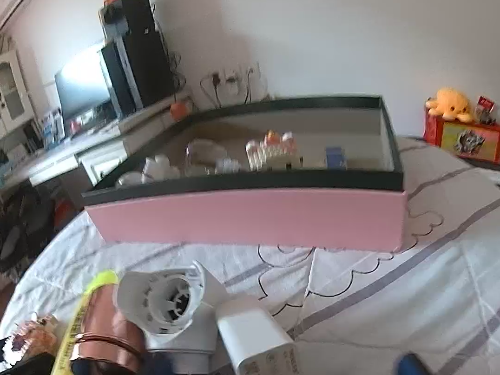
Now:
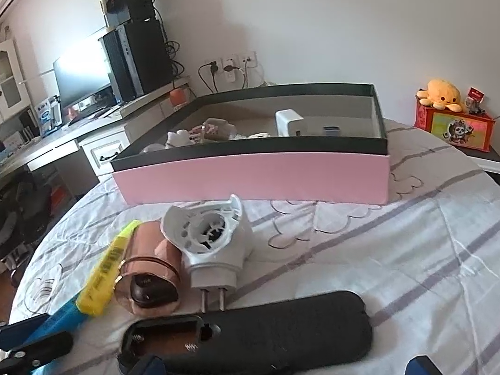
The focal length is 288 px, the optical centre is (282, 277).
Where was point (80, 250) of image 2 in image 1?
[54, 296]
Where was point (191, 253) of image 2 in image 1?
[150, 334]
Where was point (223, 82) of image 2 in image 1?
[225, 95]
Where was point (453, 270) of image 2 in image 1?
[480, 346]
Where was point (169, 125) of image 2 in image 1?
[155, 146]
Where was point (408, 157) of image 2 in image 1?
[425, 185]
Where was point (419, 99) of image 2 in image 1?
[428, 109]
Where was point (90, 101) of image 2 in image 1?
[92, 114]
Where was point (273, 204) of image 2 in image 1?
[260, 251]
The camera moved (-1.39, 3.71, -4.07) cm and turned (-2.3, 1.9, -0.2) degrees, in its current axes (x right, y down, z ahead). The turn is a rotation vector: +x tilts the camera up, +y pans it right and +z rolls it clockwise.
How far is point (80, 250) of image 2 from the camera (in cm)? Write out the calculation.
In image 1: (54, 296)
Lens distortion: too large to triangulate
Estimated depth ≈ 24.5 cm
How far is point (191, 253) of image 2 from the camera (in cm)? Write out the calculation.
In image 1: (150, 334)
Lens distortion: too large to triangulate
Estimated depth ≈ 17.0 cm
